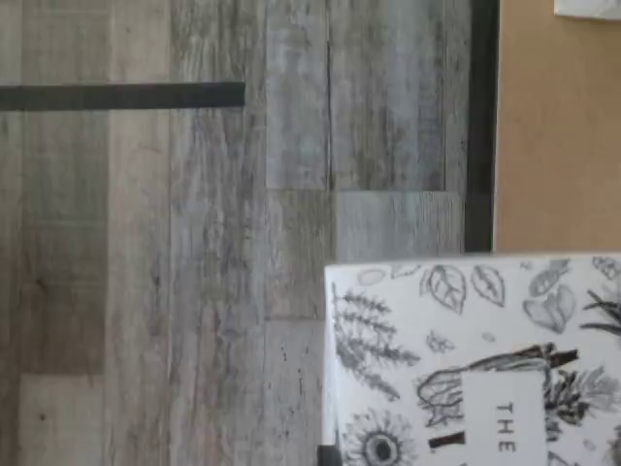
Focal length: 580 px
Depth estimate for the spot at pixel column 250, row 22, please. Round it. Spell it out. -> forty-four centimetres
How far are the spot at pixel column 448, row 89 and the spot at pixel column 269, row 418 from each other? Round it. Spell it out. -> twenty-eight centimetres
The spot at pixel column 83, row 446 — depth? Round it. Spell it out. -> forty-four centimetres
